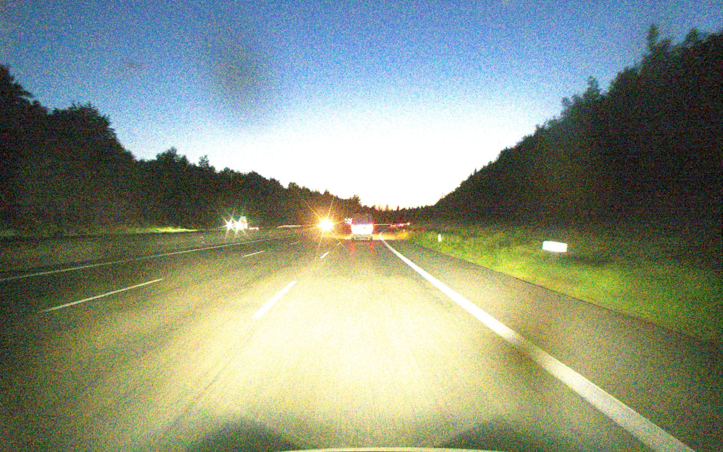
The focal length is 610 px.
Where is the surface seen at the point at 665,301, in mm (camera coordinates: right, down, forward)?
(5385, 1356, 10975)

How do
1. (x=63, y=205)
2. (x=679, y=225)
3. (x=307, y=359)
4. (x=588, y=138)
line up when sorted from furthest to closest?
(x=63, y=205), (x=588, y=138), (x=679, y=225), (x=307, y=359)

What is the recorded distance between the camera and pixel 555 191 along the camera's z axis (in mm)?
37694

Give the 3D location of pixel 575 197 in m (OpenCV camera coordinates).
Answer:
(11.73, -1.33, 34.32)

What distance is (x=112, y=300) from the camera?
39.8 feet

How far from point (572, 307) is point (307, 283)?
7.02 meters

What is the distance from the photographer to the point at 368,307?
1158cm

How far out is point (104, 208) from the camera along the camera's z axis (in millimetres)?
76574

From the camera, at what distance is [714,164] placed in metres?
21.4

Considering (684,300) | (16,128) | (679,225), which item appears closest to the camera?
(684,300)

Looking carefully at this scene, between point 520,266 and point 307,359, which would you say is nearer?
point 307,359

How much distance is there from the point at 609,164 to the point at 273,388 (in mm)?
34256

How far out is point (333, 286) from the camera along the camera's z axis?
15656 millimetres

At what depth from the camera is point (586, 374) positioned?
6480 mm

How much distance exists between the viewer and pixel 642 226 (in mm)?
20828

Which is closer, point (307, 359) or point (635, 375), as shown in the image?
point (635, 375)

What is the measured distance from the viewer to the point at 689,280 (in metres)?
11.1

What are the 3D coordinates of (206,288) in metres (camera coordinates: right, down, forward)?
(-3.86, 1.51, 14.56)

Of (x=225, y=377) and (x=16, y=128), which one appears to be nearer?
(x=225, y=377)

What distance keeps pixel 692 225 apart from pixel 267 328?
13.4 metres

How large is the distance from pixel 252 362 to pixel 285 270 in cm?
1380

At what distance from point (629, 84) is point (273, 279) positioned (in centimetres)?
4086

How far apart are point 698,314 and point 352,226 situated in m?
46.2
